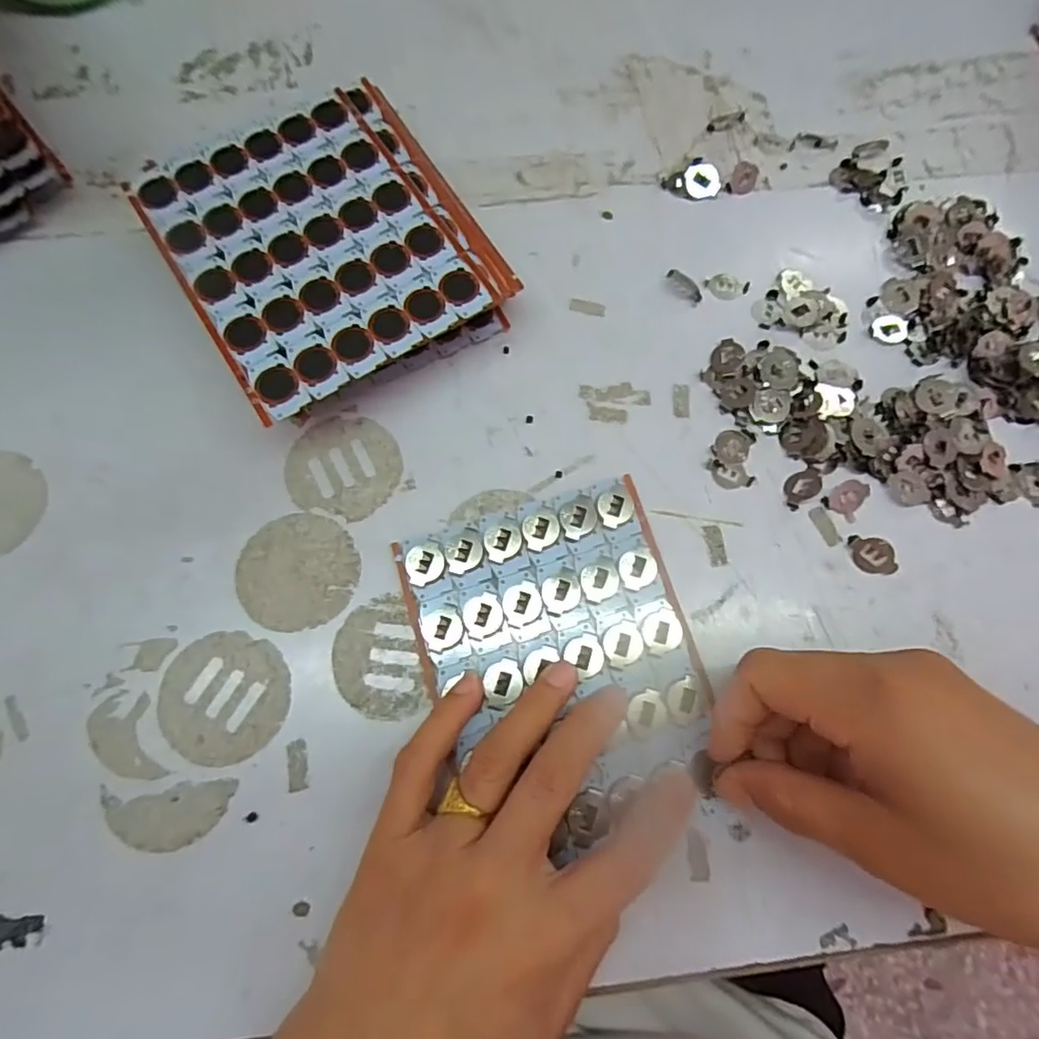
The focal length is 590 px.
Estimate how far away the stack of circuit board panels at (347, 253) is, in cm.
29.4
